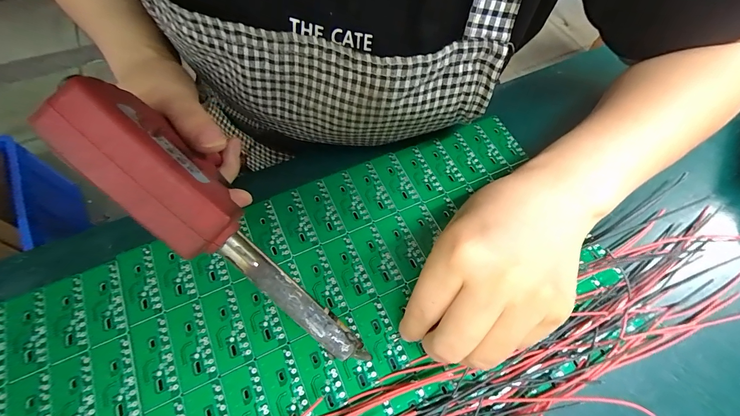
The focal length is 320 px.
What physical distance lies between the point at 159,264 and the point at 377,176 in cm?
15.8

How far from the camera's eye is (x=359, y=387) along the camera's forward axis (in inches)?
7.19

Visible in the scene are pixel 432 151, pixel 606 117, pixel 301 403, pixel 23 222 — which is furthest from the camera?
pixel 23 222

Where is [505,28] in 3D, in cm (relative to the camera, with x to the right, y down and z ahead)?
(7.5, -10.0, 17.7)

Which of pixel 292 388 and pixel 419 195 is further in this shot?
pixel 419 195

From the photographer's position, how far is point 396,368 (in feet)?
0.617

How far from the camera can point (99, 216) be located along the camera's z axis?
0.946 meters

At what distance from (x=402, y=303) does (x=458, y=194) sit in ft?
0.306

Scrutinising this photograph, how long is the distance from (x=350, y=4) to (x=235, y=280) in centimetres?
18.1

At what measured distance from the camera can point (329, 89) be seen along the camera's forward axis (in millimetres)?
201

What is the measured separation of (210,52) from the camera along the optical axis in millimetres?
192

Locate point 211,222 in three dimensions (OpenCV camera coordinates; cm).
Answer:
(-6.7, 0.6, 13.4)

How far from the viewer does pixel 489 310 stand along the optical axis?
0.137 meters

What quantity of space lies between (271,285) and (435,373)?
109 mm

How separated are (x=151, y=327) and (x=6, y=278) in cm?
10.2

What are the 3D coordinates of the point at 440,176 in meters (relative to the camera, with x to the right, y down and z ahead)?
(0.055, -0.025, 0.248)

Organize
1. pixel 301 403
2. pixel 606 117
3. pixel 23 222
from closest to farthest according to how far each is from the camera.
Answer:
pixel 301 403
pixel 606 117
pixel 23 222

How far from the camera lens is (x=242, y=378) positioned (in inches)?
7.09

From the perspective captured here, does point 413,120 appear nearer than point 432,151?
Yes

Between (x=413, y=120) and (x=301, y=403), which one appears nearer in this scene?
(x=301, y=403)

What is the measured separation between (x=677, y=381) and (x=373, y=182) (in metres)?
0.232

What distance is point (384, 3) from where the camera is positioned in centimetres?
18.1

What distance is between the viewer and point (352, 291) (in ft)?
0.675
